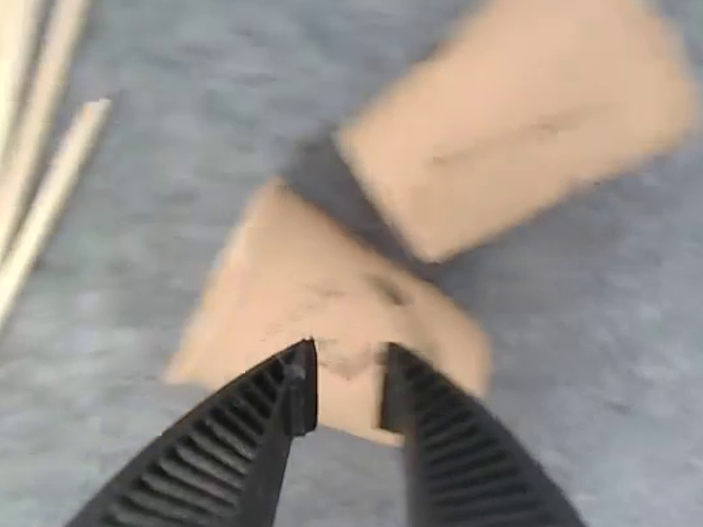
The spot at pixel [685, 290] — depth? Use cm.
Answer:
23.8 cm
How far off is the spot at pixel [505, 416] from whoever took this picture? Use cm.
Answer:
24.2 cm
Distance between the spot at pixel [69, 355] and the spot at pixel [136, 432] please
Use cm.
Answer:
4.0 cm
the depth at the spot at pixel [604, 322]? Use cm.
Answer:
23.9 cm
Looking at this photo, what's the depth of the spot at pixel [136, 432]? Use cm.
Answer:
23.5 cm
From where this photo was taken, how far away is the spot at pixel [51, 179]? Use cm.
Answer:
22.0 cm
